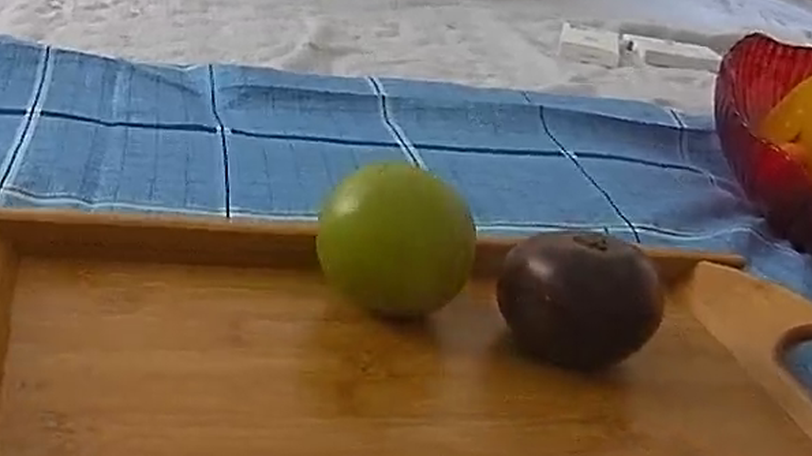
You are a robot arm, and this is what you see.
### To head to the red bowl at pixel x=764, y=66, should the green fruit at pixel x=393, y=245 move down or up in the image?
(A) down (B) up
B

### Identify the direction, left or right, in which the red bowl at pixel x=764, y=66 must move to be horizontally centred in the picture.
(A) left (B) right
A

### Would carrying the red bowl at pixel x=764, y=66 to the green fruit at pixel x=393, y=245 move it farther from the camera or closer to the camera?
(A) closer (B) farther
A

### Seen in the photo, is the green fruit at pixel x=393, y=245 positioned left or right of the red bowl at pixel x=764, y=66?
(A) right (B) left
B

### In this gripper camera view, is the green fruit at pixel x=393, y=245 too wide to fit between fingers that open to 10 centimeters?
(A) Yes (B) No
B

